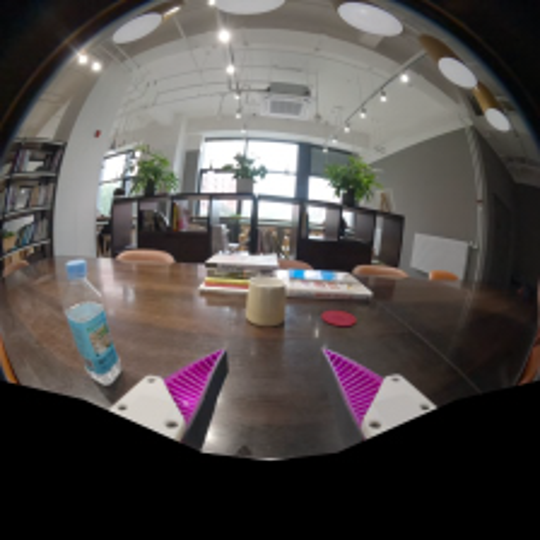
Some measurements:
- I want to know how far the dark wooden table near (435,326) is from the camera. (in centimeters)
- 42.7 centimeters
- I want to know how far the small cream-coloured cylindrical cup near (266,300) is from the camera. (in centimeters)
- 42.9 centimeters
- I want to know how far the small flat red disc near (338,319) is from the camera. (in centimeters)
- 48.5 centimeters
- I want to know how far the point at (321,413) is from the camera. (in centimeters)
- 21.1 centimeters
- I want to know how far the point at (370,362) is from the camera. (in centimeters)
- 31.4 centimeters
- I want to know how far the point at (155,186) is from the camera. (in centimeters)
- 173.7 centimeters
